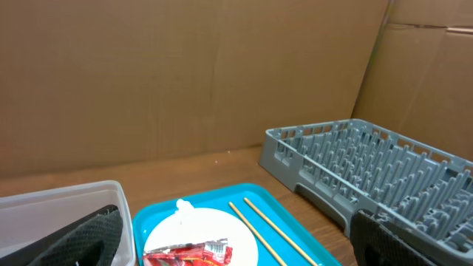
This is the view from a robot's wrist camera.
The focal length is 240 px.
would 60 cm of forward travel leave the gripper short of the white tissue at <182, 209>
no

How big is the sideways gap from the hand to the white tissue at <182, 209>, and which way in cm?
left: 10.9

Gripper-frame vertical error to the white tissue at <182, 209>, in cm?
down: 27.0

